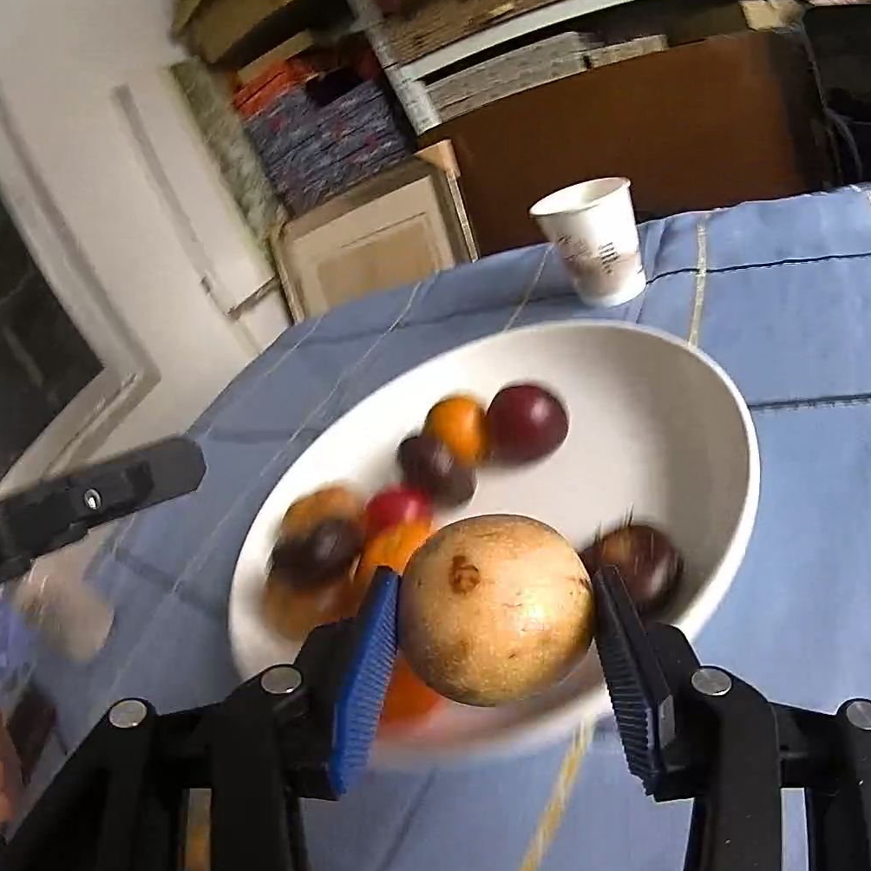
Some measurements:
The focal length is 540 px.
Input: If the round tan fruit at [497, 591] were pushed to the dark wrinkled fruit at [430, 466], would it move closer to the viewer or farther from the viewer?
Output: farther
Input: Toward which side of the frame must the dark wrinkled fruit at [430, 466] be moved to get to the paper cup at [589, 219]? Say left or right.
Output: right
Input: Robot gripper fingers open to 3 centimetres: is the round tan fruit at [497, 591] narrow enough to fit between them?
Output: no
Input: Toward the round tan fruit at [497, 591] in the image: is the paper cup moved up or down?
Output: down
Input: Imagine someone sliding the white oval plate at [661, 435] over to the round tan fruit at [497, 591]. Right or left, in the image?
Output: left
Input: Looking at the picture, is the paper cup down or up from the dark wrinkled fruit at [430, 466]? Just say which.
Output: up
